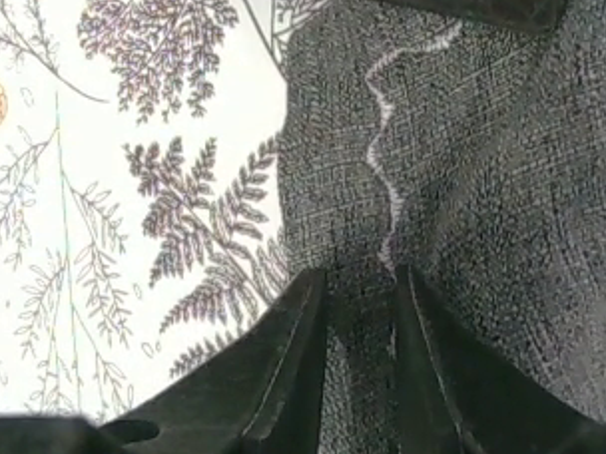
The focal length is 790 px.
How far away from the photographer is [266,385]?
91 millimetres

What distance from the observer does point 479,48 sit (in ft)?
0.434

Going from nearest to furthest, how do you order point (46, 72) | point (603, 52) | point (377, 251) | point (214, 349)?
point (603, 52) < point (377, 251) < point (214, 349) < point (46, 72)

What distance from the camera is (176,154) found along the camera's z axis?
0.214 meters

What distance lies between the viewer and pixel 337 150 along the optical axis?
5.80 inches

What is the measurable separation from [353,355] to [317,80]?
5.5cm

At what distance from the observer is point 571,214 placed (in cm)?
12.4

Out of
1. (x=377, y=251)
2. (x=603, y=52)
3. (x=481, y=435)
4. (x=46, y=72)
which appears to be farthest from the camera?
(x=46, y=72)

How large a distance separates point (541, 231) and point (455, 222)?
1.5 centimetres

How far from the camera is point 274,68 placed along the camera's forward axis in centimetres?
19.2

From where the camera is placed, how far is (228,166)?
0.204 m

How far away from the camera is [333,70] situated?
0.506 feet

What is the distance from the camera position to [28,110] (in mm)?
246

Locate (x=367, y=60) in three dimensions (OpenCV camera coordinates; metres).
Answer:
(0.012, -0.032, 0.147)

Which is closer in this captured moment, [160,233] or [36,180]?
[160,233]

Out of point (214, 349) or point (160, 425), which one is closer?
point (160, 425)

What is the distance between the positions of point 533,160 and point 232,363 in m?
0.060

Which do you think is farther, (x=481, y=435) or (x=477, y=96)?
(x=477, y=96)

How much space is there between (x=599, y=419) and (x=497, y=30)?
7.7cm

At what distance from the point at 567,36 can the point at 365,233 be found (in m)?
0.049

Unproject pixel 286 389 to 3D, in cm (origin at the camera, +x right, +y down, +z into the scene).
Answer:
(-0.2, 1.8, 9.0)

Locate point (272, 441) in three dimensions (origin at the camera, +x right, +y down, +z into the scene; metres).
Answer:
(-0.003, 0.020, 0.074)

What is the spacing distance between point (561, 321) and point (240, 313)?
98mm
